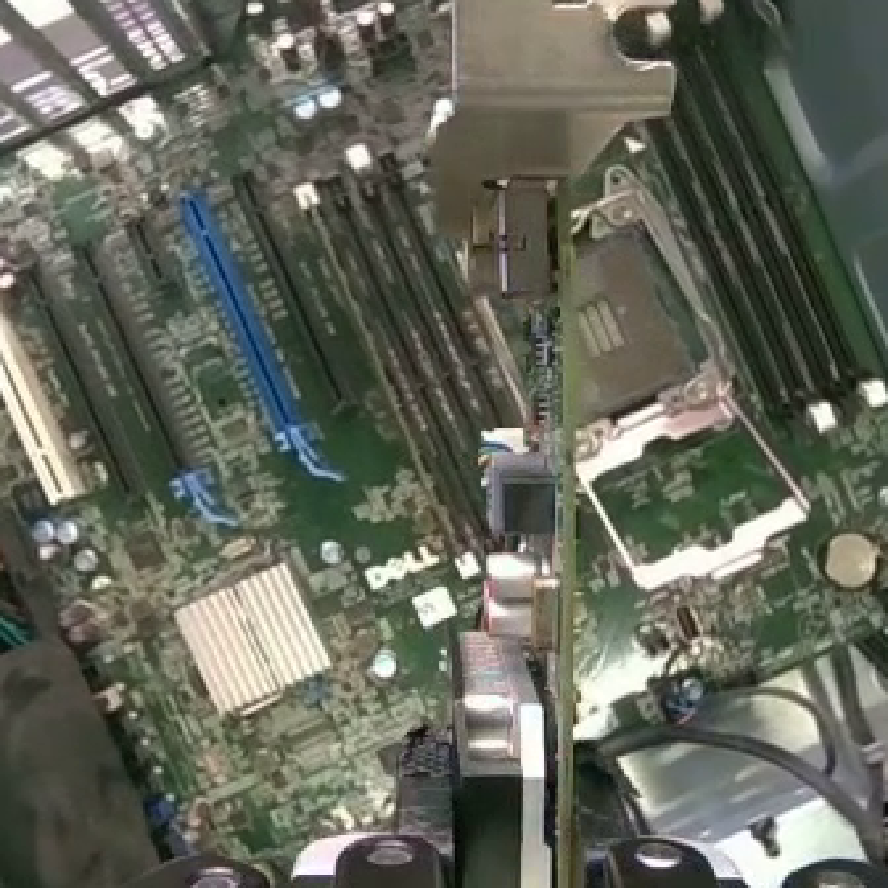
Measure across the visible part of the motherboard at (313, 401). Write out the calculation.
True span ≈ 31.0 cm
Edges: (15, 530), (806, 189)
Span in pixels = √((806 - 15)² + (530 - 189)²) = 861 px
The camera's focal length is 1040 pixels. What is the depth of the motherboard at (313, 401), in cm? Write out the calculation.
Distance = focal length × true span / span in pixels = 1040 × 31.0 / 861 = 37.4 cm
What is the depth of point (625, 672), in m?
0.381
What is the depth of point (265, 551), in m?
0.374
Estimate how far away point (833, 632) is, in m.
0.383
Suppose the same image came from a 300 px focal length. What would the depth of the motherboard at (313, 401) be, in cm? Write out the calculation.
Distance = focal length × true span / span in pixels = 300 × 31.0 / 861 = 10.8 cm
